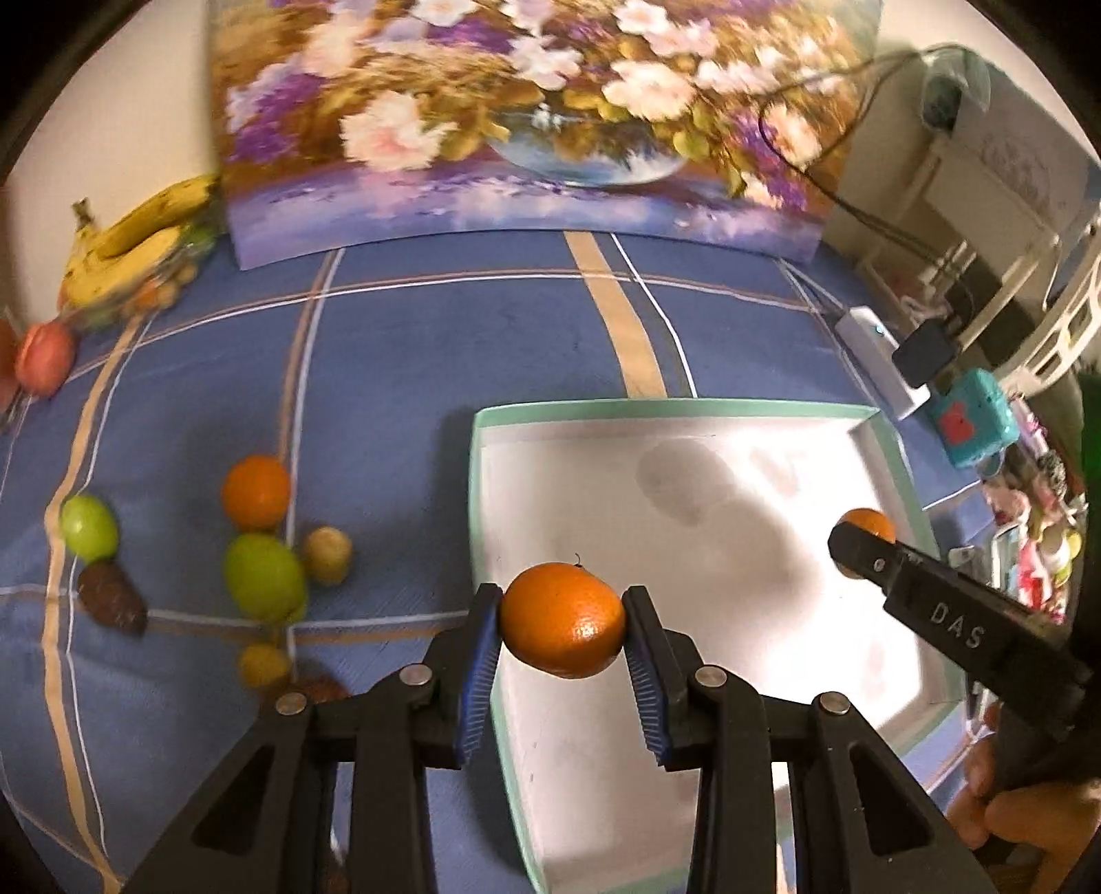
In the picture, would the orange @ (563,622) be moved right or left to get to the green apple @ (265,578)?
a) left
b) right
a
Is the orange @ (563,622) wider than 6.2cm in width?
a) Yes
b) No
b
